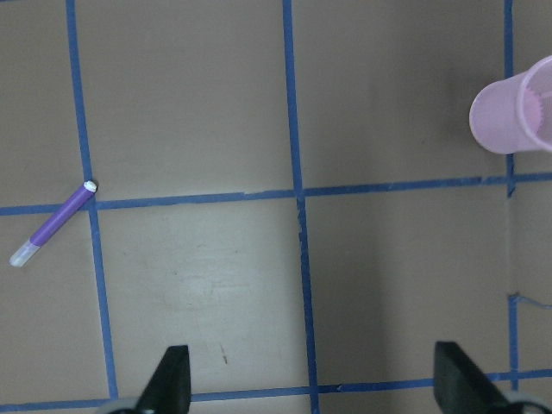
Find the real distance, not the image one, between the spot at column 381, row 327 and the spot at column 180, row 232. Answer in millimetres. No need to be exact. -> 261
the depth at the spot at column 192, row 23, in millimetres? No need to be exact. -> 443
How far away from the viewer does the spot at column 63, row 110 sit, in millimetres? No need to be exact. -> 452
what is distance between the spot at column 192, row 23 and the spot at column 246, row 204
Answer in millimetres. No need to be exact. -> 210
Are the camera and the spot at column 511, row 341 more than 950mm apart? -> No.
Find out if the spot at column 180, row 232 is farther than 700mm from the camera -> No.
Tell me the distance between the camera and the spot at column 246, row 204. Answer in millimetres. No need to be exact. -> 461
what is distance of the spot at column 448, row 48 to the camera
Answer in millimetres. No need to be exact. -> 443
